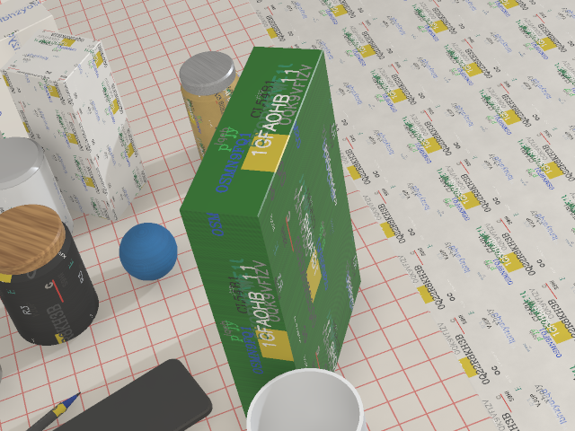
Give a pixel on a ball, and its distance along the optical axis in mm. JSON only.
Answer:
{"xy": [148, 251], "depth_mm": 1049}

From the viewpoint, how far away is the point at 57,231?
98.6 cm

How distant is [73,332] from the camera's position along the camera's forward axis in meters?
1.04

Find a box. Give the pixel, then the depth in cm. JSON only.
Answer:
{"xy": [275, 222], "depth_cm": 77.2}

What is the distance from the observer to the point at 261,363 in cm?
86.4

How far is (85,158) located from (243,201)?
388 mm

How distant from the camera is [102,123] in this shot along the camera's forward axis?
109.1 centimetres

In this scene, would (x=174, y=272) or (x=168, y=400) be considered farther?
(x=174, y=272)

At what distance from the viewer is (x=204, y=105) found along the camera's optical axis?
1111mm

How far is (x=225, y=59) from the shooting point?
1.12 metres

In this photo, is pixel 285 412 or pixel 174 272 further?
pixel 174 272

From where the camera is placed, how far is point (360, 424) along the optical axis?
2.660ft

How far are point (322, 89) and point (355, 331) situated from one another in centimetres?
25.6

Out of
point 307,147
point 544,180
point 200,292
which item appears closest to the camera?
point 307,147

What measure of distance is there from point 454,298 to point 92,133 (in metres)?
1.15

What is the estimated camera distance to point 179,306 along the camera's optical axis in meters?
1.06

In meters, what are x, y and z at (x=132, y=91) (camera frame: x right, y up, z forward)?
(-0.183, 0.147, 1.303)

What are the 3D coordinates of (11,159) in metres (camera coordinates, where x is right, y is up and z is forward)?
(-0.269, 0.055, 1.078)

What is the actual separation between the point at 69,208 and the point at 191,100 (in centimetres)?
18.5
